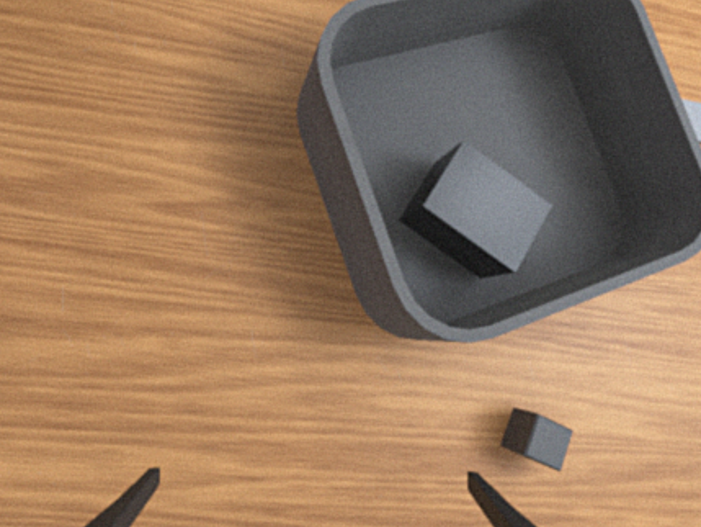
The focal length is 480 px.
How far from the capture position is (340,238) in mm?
317

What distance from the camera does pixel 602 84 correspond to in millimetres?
374

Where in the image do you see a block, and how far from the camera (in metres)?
(536,437), 0.318 metres

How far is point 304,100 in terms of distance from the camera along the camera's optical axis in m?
0.303

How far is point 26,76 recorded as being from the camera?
0.925ft

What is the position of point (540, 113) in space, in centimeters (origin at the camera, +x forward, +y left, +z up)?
(38.4, -14.2, 11.5)

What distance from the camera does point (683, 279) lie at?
405 millimetres

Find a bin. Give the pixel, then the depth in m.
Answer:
(531, 107), 0.383 m

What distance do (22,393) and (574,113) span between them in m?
0.433

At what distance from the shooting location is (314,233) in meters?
0.323

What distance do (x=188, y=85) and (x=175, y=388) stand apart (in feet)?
0.651

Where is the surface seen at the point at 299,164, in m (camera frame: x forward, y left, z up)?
(0.326, 0.037, 0.068)

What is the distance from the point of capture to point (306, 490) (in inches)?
11.75

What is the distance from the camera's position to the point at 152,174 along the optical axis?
29.6 cm
